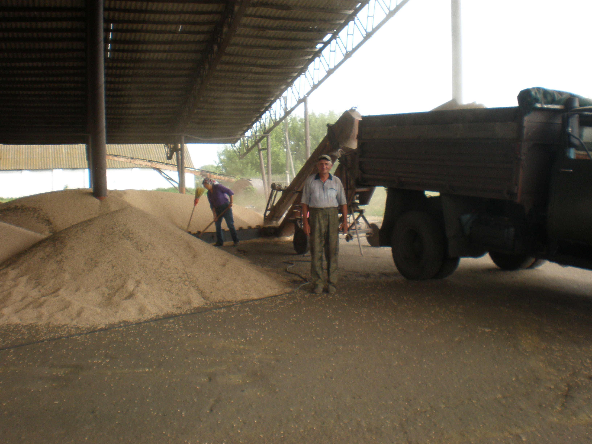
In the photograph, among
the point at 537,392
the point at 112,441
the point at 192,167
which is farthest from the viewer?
the point at 192,167

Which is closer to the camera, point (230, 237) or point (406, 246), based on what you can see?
point (406, 246)

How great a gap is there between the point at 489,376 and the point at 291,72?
14.1 m

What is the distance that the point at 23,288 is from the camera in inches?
216

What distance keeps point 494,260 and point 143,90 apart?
42.3ft

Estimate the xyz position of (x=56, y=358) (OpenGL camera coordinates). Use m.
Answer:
(-2.03, -1.16, -3.79)

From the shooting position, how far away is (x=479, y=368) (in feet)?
11.6

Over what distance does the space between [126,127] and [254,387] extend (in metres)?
17.6

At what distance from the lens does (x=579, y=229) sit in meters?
4.47

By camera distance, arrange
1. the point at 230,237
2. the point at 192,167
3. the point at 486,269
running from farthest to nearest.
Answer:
the point at 192,167 → the point at 230,237 → the point at 486,269

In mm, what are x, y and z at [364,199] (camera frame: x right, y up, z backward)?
(1274, 408, -8281)

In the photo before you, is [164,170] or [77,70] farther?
[164,170]

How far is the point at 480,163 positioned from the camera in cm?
526

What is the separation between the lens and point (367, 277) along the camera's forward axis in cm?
695

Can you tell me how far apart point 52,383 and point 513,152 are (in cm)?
481

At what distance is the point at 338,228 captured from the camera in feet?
19.6

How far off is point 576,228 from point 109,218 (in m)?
6.08

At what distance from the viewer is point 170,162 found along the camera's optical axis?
27.5 m

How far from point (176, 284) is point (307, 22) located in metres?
10.2

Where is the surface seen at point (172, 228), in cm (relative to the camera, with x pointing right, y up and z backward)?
(-194, -11, -703)

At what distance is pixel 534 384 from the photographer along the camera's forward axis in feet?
10.8

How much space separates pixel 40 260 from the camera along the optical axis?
6051mm

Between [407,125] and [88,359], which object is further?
[407,125]
